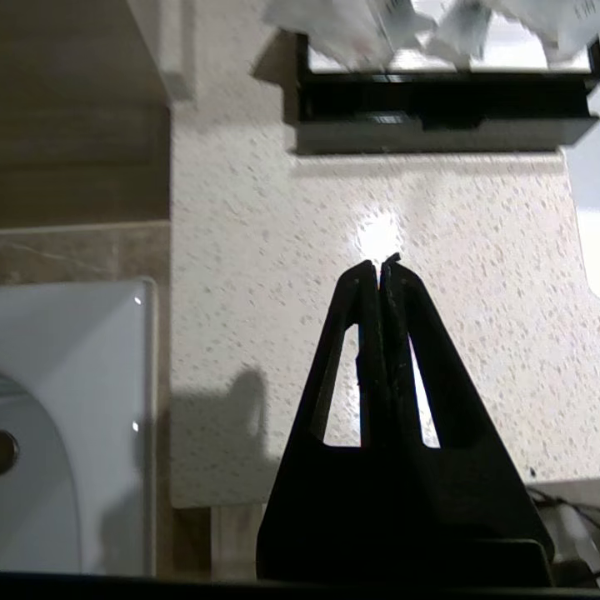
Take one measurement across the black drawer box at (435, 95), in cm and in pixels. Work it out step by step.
Physical size ≈ 21.1 cm
Edge pixels: (297, 95), (588, 95)
Apparent size = 588 - 297 = 291 px
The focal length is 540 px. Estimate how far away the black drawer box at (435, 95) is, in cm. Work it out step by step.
Depth = focal length * physical size / apparent size = 540 * 21.1 / 291 = 39.2 cm
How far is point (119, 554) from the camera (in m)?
0.57
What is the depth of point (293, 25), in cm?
36.3
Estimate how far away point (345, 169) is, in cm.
42.7
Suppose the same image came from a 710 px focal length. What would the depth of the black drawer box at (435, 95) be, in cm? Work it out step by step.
Depth = focal length * physical size / apparent size = 710 * 21.1 / 291 = 51.5 cm
